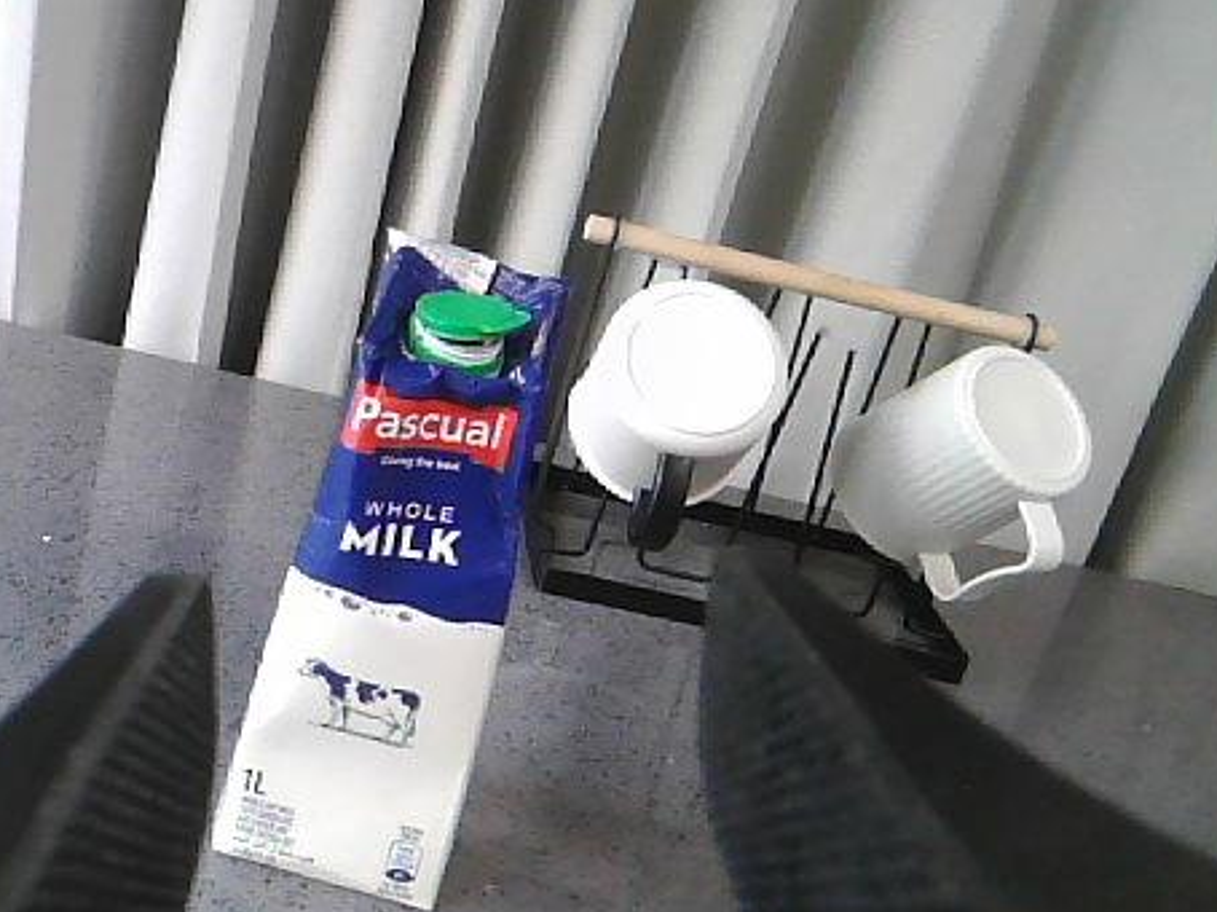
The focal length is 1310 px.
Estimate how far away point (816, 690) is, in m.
0.092
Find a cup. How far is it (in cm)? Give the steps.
Position in the image: (979, 446)
Edge pixels: (868, 543), (1083, 416)
Apparent span = sqrt((1083 - 868)**2 + (543 - 416)**2) = 250 px
True span ~ 11.9 cm
Distance = focal length * true span / apparent span = 1310 * 11.9 / 250 = 62.4 cm
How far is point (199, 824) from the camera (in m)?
0.108
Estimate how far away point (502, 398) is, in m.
0.385
